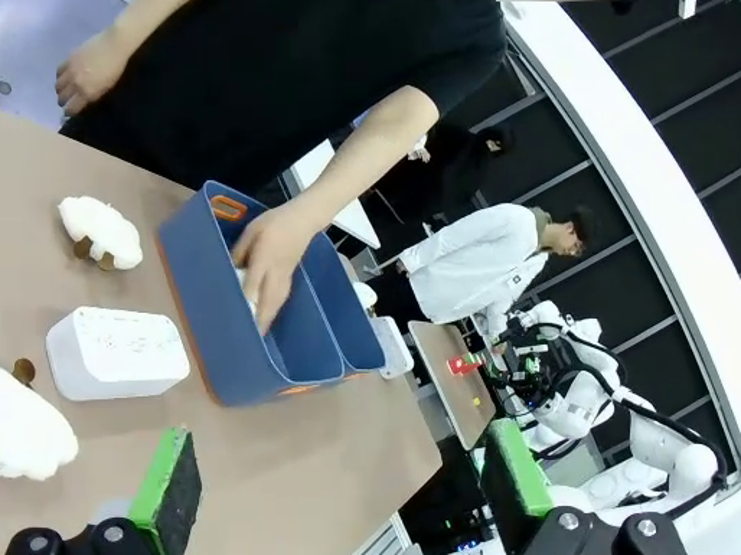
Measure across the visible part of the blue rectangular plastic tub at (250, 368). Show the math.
Real size ~ 25.8 cm
Edges: (197, 193), (286, 393)
Apparent size = sqrt((286 - 197)**2 + (393 - 193)**2) = 219 px
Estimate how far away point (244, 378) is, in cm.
56.1
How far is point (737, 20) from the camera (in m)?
3.065
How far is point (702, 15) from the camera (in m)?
3.220
